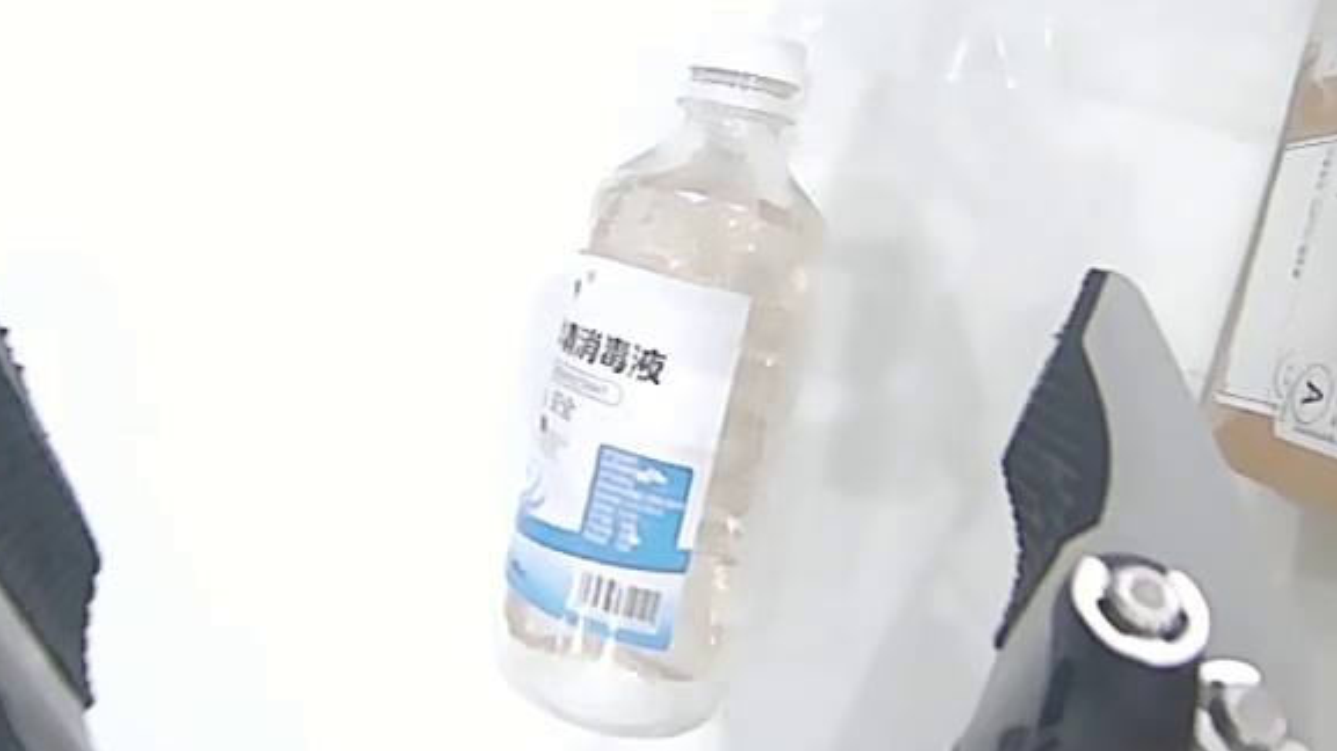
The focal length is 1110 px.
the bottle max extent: 178 mm
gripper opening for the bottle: 60 mm
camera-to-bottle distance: 266 mm
